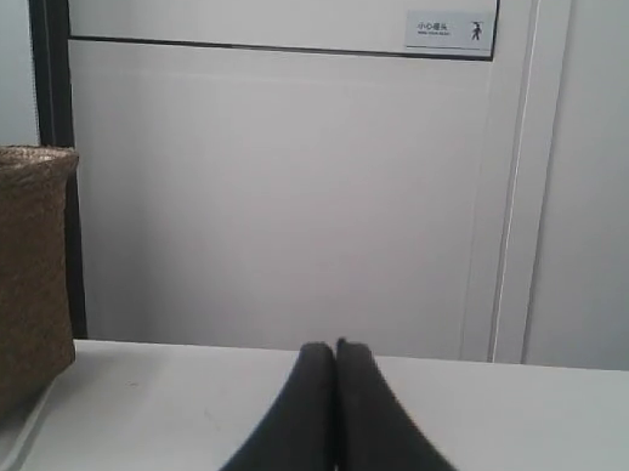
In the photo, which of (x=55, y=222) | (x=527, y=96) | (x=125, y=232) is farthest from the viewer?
(x=125, y=232)

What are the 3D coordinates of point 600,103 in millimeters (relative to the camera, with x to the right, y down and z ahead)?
(501, -231, 1043)

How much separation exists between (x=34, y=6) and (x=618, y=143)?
1.060m

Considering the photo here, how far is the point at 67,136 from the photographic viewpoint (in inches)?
45.69

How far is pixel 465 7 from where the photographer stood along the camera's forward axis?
1063mm

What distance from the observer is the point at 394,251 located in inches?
46.63

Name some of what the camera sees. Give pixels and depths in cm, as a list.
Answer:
- woven brown basket (3, 284): 54.8 cm

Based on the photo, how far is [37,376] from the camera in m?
0.611

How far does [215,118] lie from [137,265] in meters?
0.345

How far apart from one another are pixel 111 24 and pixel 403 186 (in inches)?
24.80

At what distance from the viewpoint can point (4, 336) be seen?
560 mm

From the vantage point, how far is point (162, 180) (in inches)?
46.95

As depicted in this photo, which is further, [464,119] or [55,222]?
[464,119]

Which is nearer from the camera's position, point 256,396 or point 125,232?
point 256,396

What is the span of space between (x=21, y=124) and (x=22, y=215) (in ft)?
2.157

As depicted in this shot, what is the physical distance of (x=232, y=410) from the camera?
2.062 ft

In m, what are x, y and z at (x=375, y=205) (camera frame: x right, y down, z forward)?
(0.120, -0.058, 1.167)

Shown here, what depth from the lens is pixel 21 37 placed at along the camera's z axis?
1080 mm
